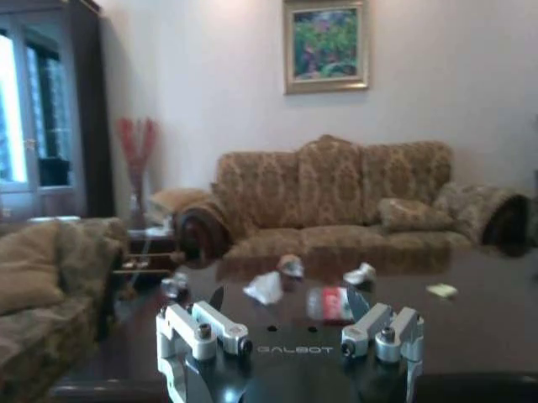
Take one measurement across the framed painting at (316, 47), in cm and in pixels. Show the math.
Physical size ≈ 77.0 cm
Edges: (284, 47), (367, 47)
Apparent size = 367 - 284 = 83 px
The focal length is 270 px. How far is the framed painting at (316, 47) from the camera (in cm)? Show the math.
Depth = focal length * physical size / apparent size = 270 * 77.0 / 83 = 250.5 cm
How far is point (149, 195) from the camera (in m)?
2.757
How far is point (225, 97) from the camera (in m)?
2.662
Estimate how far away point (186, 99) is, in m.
2.687
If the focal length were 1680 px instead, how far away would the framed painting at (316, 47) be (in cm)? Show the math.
Depth = focal length * physical size / apparent size = 1680 * 77.0 / 83 = 1558.6 cm
